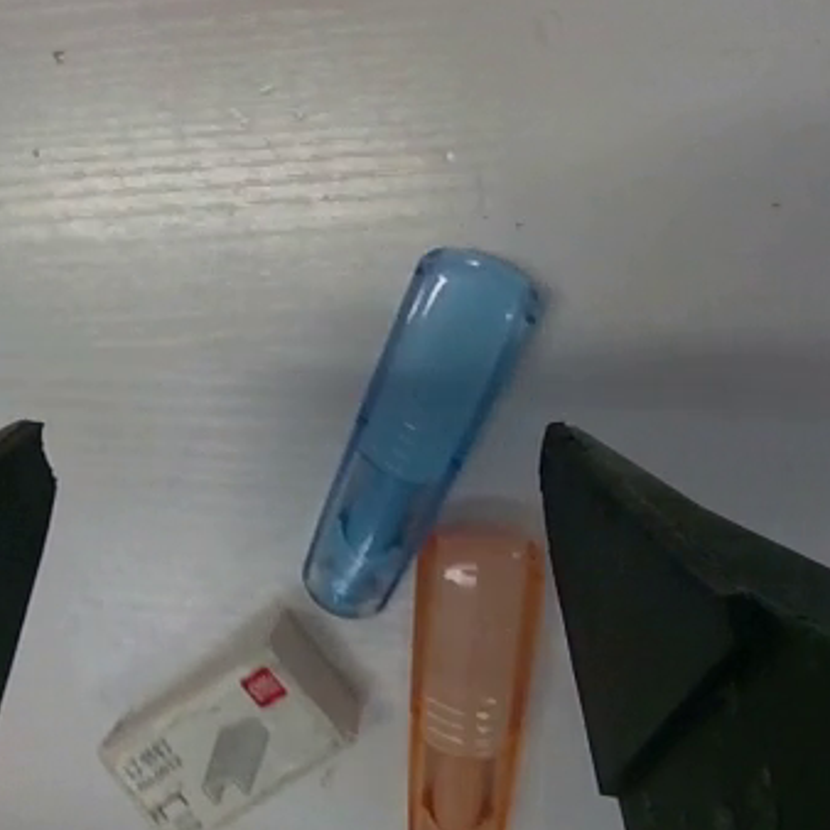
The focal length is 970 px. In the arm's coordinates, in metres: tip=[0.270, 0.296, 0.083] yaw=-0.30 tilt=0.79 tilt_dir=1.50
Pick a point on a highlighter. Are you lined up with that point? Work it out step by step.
Highlighter: pixel (482, 573)
Going straight down, the gripper lands at: (366, 390)
Gap right in the image: about 0.024 m
Gap up in the image: about -0.038 m
Image right, in the arm's axes = (cos(yaw), sin(yaw)) = (cos(-0.30), sin(-0.30)) = (0.955, -0.296)
Image up, in the arm's axes = (-sin(yaw), cos(yaw)) = (0.296, 0.955)
Move = gap right * image right + gap up * image up = 0.024 * (0.955, -0.296) + (-0.038) * (0.296, 0.955) = (0.012, -0.043) m
Target = tip + move = (0.270, 0.296) + (0.012, -0.043) = (0.282, 0.253) m
Distance to move = sqrt(0.012^2 + (-0.043)^2) = 0.045 m
Lined up (within 0.02 m)? 0.045 >= 0.02, so no
